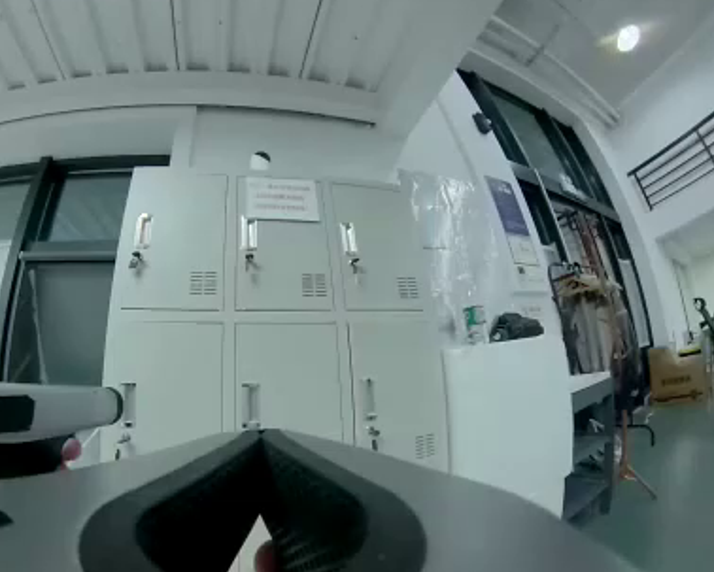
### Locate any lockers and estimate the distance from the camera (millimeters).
<255, 321>, 661 mm

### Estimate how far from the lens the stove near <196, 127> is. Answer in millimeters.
This image doesn't seem to have a stove in it.

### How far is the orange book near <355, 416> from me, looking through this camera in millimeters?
I'd need a view that shows the orange book, and this one doesn't.

